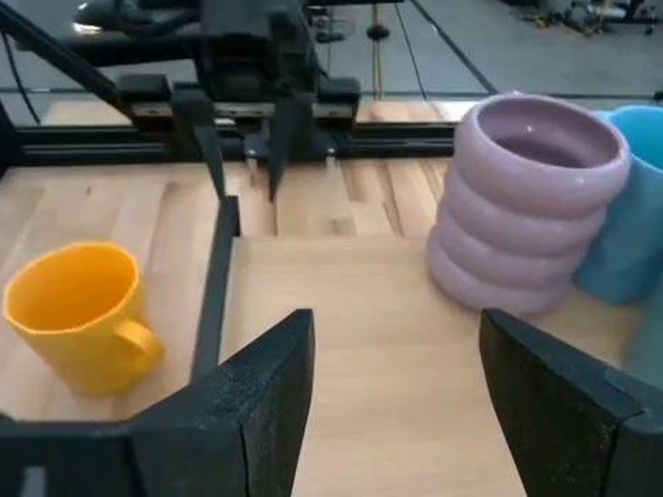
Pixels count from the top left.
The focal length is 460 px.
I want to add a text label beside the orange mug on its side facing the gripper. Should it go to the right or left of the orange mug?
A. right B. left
A. right
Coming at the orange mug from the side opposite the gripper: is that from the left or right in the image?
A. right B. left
B. left
